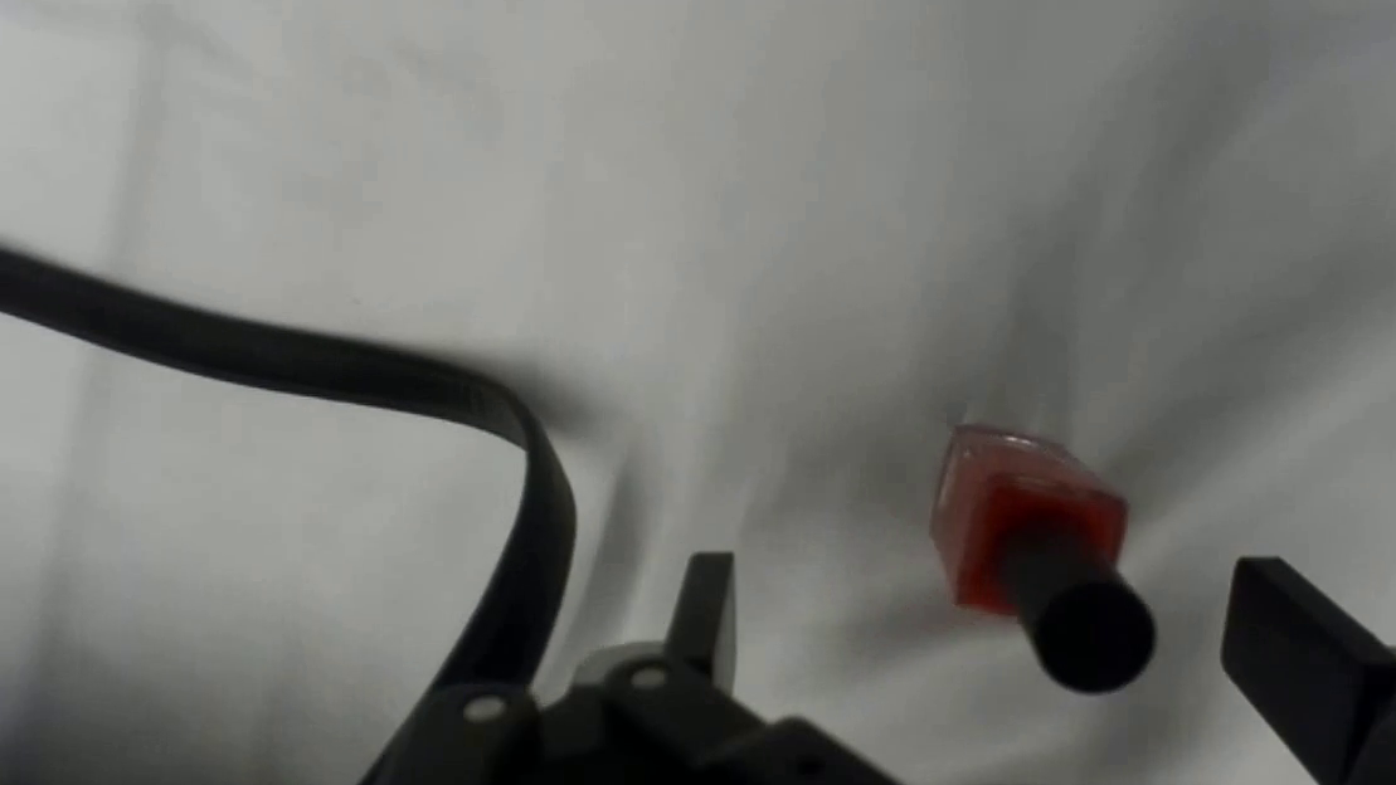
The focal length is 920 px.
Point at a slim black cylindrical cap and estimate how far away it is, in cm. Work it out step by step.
Pixel: (1083, 612)
Edge pixels: (1025, 633), (1123, 580)
Size in the image = √((1123 - 1025)² + (633 - 580)²) = 111 px
Actual size ≈ 1.6 cm
Distance = focal length × actual size / size in the image = 920 × 1.6 / 111 = 13.3 cm
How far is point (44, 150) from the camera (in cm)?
19.8
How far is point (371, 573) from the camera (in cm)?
21.7
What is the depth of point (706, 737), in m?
0.10
